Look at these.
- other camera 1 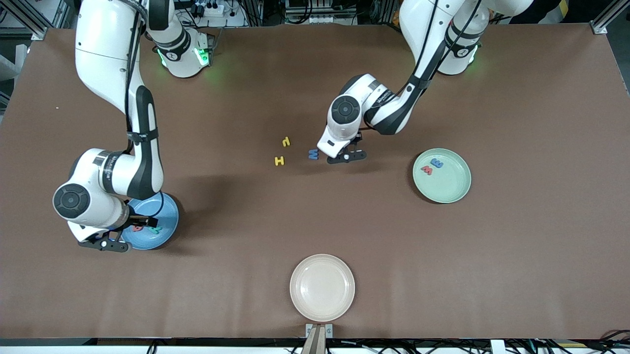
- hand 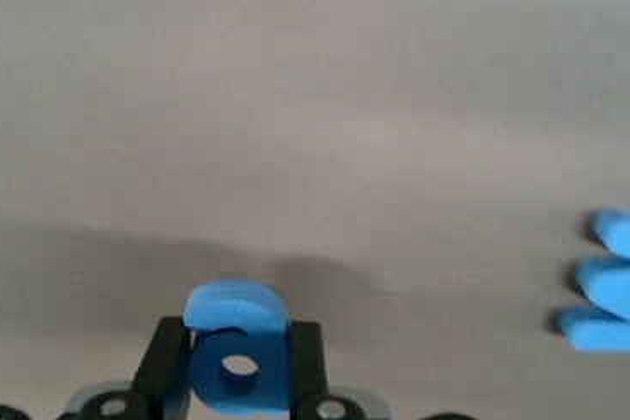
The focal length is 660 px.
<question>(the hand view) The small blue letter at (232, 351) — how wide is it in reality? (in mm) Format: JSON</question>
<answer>{"value_mm": 21}</answer>
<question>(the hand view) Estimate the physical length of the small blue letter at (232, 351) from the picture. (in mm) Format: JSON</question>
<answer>{"value_mm": 30}</answer>
